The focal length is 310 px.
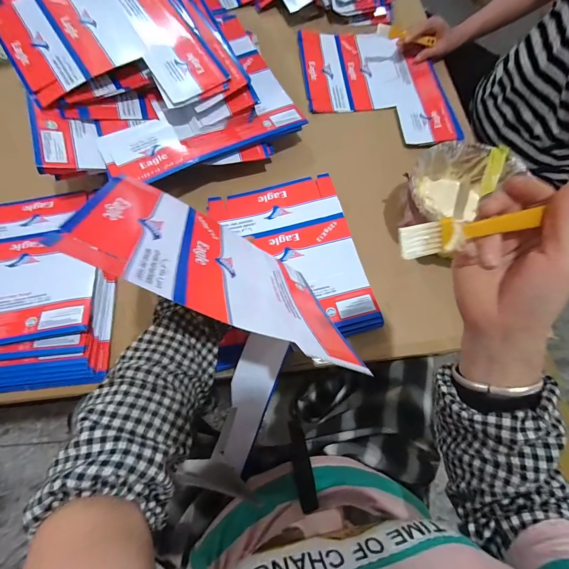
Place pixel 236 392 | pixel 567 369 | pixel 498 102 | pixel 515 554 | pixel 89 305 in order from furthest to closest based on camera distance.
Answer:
pixel 567 369, pixel 498 102, pixel 89 305, pixel 236 392, pixel 515 554

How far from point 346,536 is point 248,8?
1.04m

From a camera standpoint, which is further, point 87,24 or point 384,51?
point 384,51

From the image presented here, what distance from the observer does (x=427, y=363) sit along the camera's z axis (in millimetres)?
537

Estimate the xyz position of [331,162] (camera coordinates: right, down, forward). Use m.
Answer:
(0.096, -0.247, 0.618)

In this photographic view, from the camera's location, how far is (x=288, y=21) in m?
0.74

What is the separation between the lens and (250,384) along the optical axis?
1.349 feet

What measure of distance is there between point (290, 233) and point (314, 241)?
0.05 metres

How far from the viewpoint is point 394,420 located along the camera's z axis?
0.49 metres

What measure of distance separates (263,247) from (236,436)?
300 millimetres

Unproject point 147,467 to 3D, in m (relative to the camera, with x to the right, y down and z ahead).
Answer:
(-0.102, 0.136, 0.226)

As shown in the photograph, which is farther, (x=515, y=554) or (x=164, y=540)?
(x=164, y=540)

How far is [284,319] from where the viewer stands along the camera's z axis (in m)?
0.32

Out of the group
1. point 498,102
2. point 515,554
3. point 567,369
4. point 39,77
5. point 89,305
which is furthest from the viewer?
point 567,369

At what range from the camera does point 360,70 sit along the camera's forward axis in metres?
0.71

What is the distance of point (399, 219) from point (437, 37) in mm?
480

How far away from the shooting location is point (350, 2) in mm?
728

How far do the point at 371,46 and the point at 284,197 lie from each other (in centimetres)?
48.1

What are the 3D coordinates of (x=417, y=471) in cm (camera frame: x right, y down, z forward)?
(19.6, 27.6, 45.1)

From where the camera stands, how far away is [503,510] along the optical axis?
0.879ft

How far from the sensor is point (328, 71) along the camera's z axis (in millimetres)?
693

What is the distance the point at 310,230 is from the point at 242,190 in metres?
0.15

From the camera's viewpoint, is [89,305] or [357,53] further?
[357,53]
